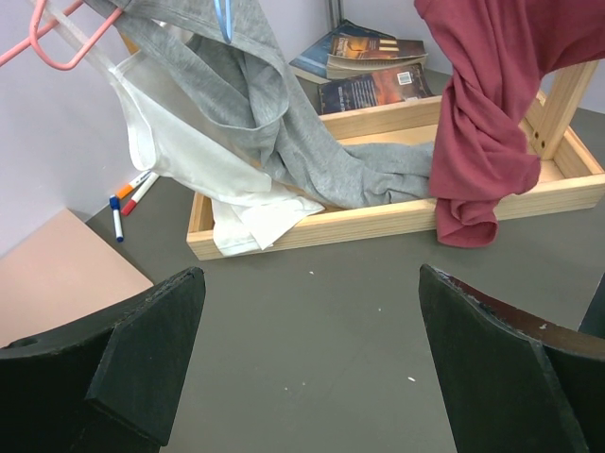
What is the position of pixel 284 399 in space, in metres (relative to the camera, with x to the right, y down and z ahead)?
(-0.027, 0.198, 0.420)

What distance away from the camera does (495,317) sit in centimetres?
9.0

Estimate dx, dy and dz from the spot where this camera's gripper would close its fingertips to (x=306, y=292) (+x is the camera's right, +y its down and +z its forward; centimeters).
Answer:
(-0.2, 6.9, 35.0)

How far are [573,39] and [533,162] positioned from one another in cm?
12.2

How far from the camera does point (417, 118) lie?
63.9 cm

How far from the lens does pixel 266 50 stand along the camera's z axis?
393mm

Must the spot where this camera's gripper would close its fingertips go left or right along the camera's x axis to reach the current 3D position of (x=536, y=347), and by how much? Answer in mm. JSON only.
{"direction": "right", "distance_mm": 43}

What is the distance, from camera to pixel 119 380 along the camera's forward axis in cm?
8.6

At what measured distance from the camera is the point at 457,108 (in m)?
0.418

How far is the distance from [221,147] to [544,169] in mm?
474

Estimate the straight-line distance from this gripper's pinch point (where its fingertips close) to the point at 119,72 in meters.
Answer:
0.277

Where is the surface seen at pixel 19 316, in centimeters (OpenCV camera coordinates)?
(-40.8, 12.7, 51.7)

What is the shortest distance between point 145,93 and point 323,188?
26.4 cm

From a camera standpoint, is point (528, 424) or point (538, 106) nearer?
point (528, 424)

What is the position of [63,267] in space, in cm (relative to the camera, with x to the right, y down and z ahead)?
(-37.1, 6.2, 55.7)

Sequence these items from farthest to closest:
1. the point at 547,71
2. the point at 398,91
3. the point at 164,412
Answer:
1. the point at 398,91
2. the point at 547,71
3. the point at 164,412

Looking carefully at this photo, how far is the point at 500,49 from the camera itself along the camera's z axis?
1.257 feet

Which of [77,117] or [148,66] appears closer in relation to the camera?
[148,66]

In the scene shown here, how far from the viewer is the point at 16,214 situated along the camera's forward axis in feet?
1.855

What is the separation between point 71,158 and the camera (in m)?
0.591

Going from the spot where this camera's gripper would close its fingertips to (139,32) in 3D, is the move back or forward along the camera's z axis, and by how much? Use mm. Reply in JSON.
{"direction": "forward", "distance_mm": 166}

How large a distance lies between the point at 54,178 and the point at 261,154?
369mm

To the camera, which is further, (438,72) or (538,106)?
(438,72)

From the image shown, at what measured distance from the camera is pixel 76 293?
533 millimetres

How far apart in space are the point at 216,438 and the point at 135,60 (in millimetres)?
397

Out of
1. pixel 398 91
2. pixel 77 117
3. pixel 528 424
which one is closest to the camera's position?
pixel 528 424

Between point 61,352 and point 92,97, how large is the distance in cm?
62.6
